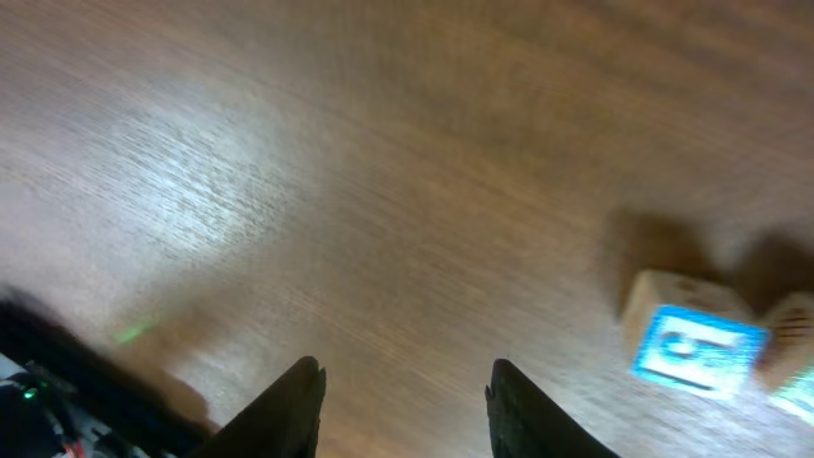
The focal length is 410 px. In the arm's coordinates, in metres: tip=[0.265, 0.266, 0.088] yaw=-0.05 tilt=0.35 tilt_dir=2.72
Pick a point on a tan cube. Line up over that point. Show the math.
Tan cube: pixel (693, 339)
Where the gripper would land: (476, 243)
Offset right in the image ~ 0.078 m
Offset up in the image ~ -0.013 m
Image right, in the arm's axes = (cos(yaw), sin(yaw)) = (cos(-0.05), sin(-0.05)) = (0.999, -0.050)
Image up, in the arm's axes = (-sin(yaw), cos(yaw)) = (0.050, 0.999)
Move = offset right * image right + offset up * image up = 0.078 * (0.999, -0.050) + (-0.013) * (0.050, 0.999) = (0.077, -0.017) m
Goal = tip + move = (0.265, 0.266) + (0.077, -0.017) = (0.342, 0.249) m
Length of the move = sqrt(0.077**2 + (-0.017)**2) = 0.079 m
Already lined up (within 0.02 m)? 0.079 >= 0.02, so no
